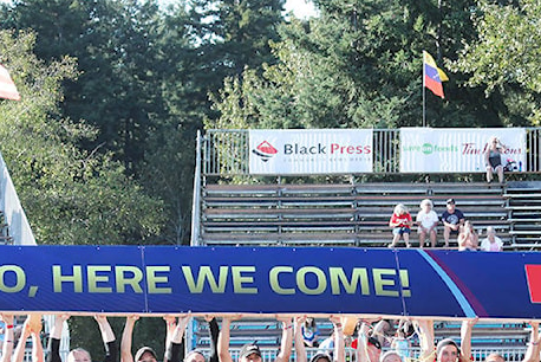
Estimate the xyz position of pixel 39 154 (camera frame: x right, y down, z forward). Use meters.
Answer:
(-7.57, -0.89, 47.56)

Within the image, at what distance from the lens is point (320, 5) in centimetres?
4939

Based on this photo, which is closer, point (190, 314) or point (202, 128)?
point (190, 314)

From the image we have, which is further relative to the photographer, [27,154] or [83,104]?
[83,104]

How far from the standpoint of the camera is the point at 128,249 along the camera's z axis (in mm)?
12663

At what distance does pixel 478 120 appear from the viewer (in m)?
47.4

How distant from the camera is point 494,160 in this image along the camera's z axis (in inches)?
1338

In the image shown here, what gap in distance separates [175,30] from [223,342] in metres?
51.1

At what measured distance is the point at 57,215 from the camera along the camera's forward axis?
158ft

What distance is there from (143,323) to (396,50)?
12.1 m

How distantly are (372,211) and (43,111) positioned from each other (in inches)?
715

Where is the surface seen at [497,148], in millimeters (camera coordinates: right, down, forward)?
(5195, -733, 34028)

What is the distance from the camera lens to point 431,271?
1313 cm

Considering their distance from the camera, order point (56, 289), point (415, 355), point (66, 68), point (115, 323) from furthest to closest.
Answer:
1. point (66, 68)
2. point (115, 323)
3. point (415, 355)
4. point (56, 289)

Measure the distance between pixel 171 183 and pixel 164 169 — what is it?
62 centimetres

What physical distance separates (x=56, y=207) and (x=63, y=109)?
33.5ft

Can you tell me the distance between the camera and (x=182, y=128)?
57.7 meters

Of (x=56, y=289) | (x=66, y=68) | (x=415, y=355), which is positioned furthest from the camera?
(x=66, y=68)

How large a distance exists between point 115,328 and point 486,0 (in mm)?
15666

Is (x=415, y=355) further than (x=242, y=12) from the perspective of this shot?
No

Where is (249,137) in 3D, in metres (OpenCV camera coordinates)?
(-0.48, -0.99, 33.85)

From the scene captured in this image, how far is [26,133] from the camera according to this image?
48.3 metres

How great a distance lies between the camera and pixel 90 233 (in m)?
48.7
